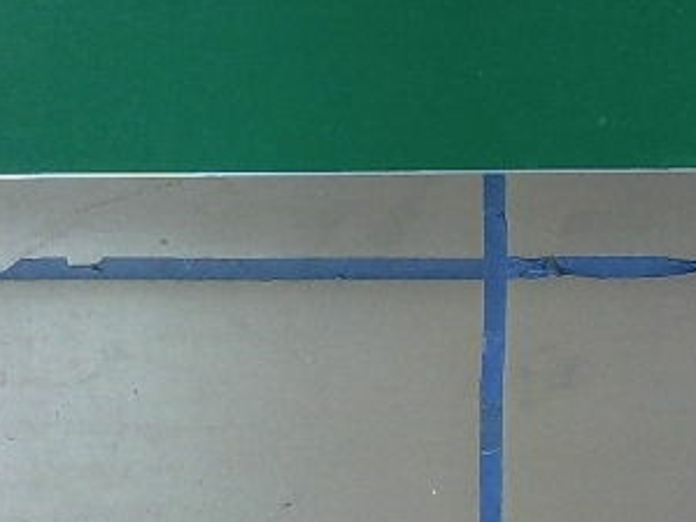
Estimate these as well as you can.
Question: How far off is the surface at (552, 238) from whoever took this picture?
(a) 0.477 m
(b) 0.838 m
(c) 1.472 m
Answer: (a)

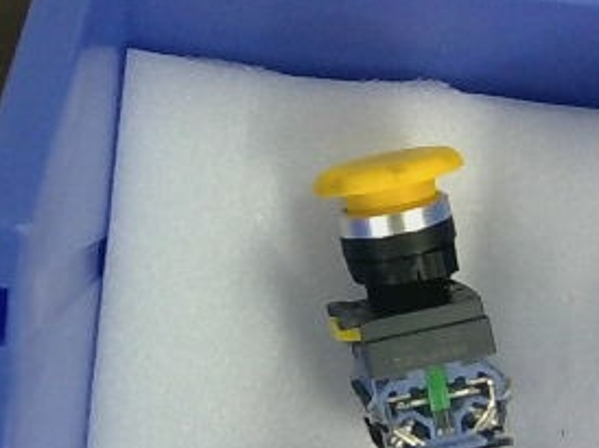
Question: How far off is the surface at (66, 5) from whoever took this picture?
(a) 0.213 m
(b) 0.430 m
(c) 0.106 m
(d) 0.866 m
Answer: (a)

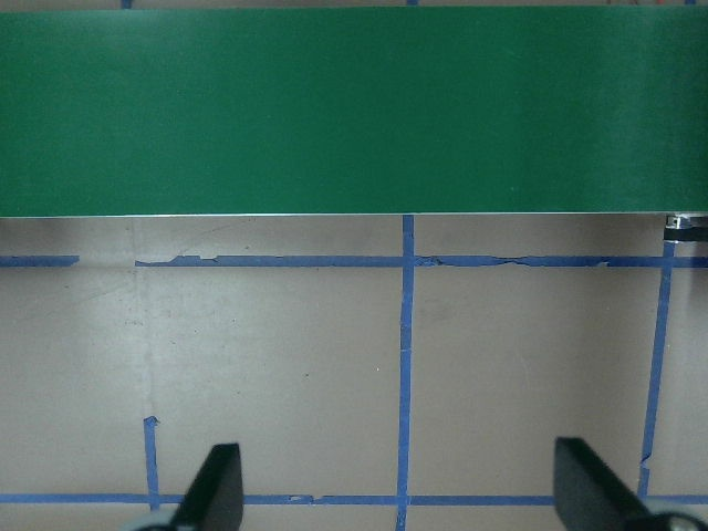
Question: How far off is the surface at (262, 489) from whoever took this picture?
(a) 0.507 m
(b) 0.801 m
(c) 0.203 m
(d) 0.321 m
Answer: (a)

